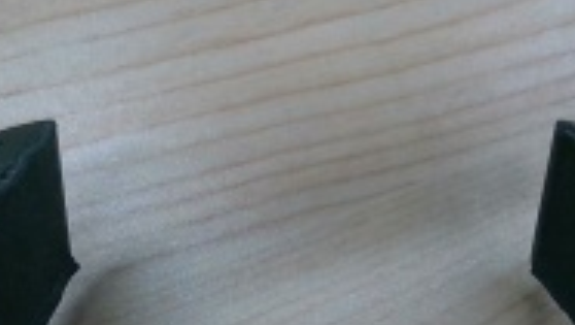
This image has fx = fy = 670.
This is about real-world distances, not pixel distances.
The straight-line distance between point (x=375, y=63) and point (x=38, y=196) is 7.0 cm.
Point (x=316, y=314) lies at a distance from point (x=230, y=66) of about 5.0 cm.
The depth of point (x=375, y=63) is 12.7 cm.
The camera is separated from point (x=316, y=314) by 10.4 cm.
